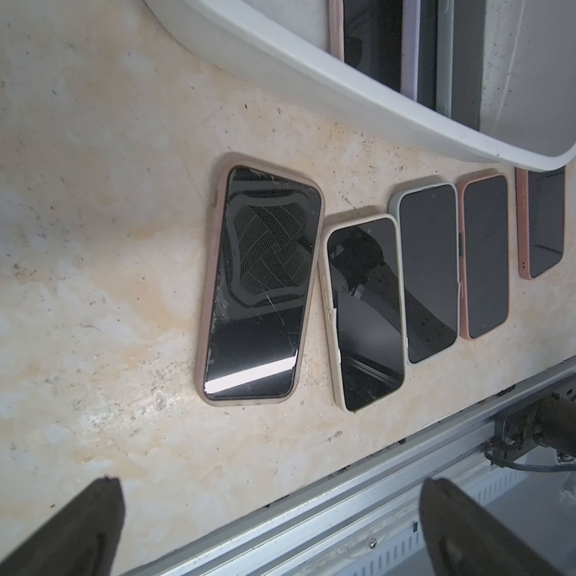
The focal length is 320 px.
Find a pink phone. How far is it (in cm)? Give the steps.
Position in the image: (482, 193)
Edges: (481, 177), (485, 333)
Span in the image = √((485 - 481)² + (333 - 177)²) = 156 px
True span ≈ 14.8 cm
Distance = focal length · true span / span in the image = 320 · 14.8 / 156 = 30.4 cm
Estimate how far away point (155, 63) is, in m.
0.18
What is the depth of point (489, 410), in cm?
37.9
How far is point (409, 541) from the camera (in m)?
0.34
